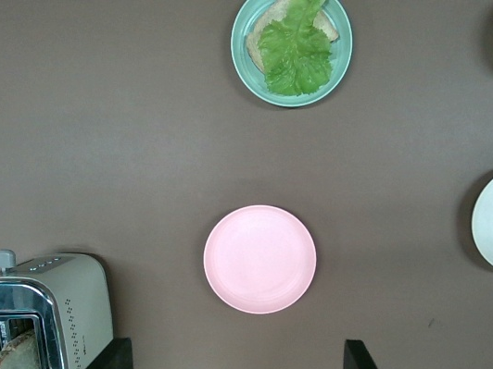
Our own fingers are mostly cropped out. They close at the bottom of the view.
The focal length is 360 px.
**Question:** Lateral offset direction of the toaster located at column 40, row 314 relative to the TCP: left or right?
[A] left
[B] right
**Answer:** [A]

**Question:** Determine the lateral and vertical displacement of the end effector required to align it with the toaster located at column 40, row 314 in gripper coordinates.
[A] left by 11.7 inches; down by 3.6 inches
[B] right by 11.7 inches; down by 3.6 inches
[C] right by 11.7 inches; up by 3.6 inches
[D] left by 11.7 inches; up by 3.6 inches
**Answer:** [A]

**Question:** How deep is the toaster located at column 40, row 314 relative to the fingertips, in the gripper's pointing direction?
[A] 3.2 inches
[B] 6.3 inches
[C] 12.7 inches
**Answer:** [C]

